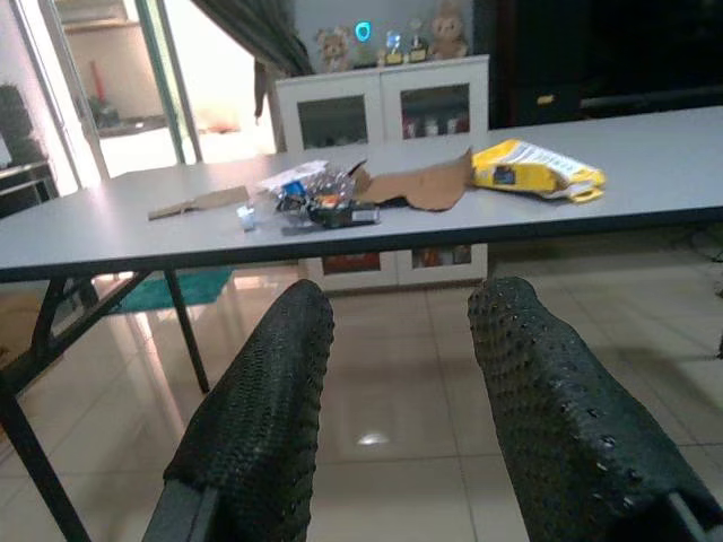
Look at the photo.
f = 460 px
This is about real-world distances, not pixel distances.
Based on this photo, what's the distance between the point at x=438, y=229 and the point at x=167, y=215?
It comes to 0.425 m.
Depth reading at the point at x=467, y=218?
It's roughly 0.537 m from the lens.
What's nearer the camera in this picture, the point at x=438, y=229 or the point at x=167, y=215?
The nearer one is the point at x=438, y=229.
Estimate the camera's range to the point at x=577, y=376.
Looks like 0.062 m.
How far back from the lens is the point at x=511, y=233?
I'd estimate 0.510 m.
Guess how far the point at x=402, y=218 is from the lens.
The point at x=402, y=218 sits about 0.565 m away.
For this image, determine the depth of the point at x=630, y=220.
It's roughly 0.495 m from the lens.
